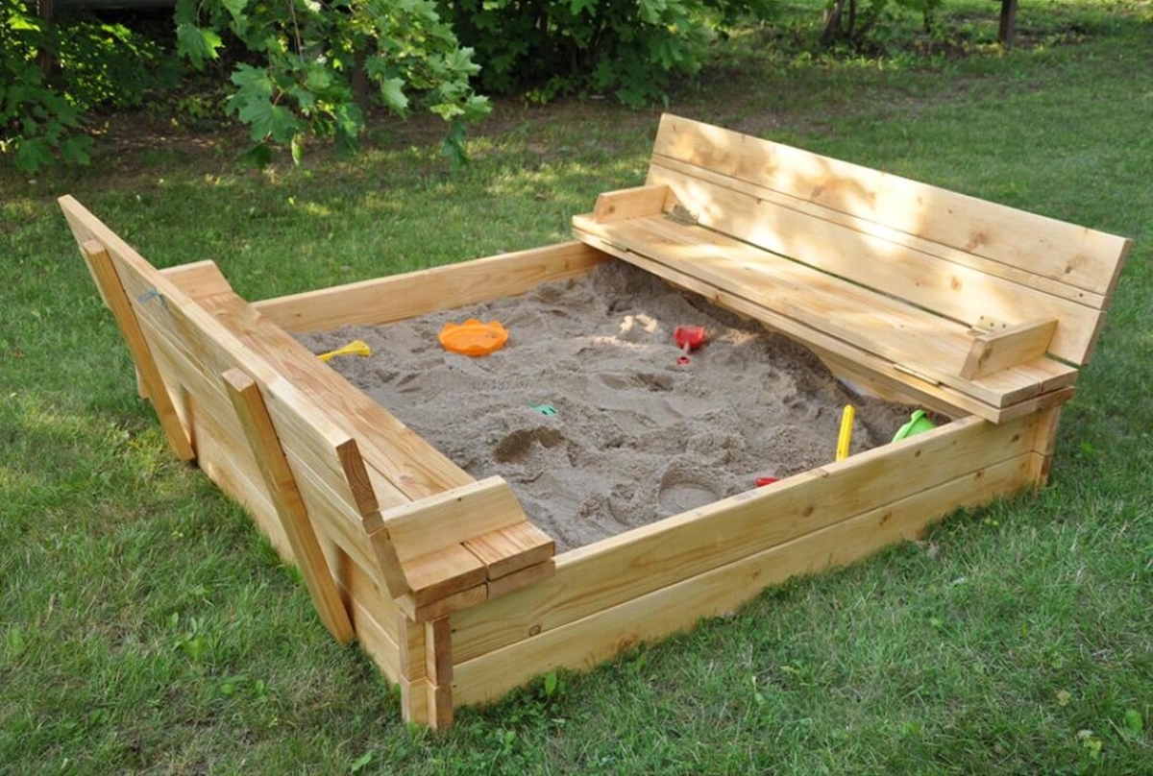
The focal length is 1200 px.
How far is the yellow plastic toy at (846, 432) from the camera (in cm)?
371.7
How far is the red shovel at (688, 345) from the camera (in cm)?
447.3
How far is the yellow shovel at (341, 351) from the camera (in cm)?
427.7
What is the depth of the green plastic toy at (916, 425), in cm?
372.9
